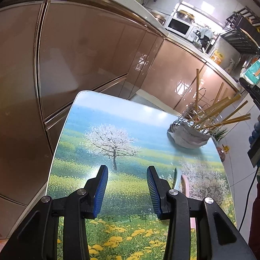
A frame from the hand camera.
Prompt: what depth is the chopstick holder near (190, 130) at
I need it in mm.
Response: That's 314 mm.

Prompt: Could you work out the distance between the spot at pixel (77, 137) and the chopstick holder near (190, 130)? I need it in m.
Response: Around 0.291 m.

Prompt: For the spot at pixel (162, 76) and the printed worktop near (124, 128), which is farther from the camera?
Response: The spot at pixel (162, 76) is farther.

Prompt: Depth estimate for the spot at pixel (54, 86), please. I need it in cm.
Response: Roughly 25.0 cm from the viewpoint.

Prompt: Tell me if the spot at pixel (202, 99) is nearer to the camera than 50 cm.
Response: No

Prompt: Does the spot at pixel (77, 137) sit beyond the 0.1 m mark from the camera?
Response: Yes

